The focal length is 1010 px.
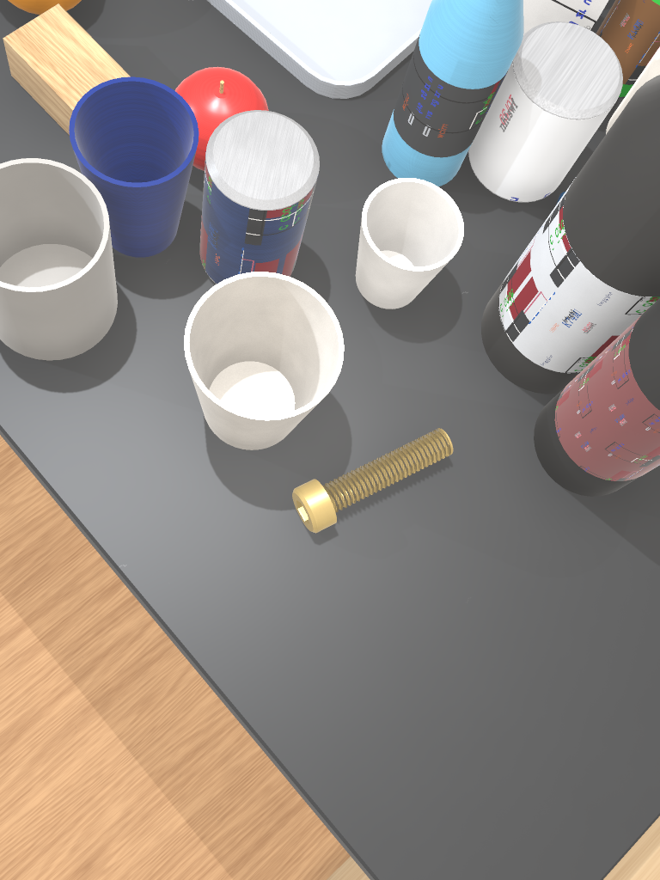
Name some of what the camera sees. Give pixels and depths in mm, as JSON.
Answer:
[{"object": "can", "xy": [256, 194], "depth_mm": 571}]

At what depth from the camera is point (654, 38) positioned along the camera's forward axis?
28.36 inches

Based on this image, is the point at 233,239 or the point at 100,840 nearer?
the point at 233,239

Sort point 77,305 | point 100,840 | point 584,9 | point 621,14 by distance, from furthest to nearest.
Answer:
point 100,840
point 621,14
point 584,9
point 77,305

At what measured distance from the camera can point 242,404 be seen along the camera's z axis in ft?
2.157

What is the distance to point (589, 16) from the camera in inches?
26.46

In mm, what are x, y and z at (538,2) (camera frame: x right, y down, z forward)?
(140, -295, 681)

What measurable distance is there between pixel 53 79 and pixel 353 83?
211 mm

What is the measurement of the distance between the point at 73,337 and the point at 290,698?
25.8 cm

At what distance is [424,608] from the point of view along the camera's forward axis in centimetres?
64.0

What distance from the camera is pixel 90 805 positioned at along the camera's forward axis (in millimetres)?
1436

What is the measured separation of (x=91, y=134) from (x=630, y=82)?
41.2 centimetres

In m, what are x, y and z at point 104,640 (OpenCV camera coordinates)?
(-0.336, 0.299, 1.506)

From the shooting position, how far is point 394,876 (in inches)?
23.19

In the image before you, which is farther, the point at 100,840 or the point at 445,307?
the point at 100,840

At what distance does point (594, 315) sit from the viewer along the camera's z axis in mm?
581

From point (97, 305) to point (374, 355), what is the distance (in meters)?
0.188

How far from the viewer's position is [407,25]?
77.0 cm
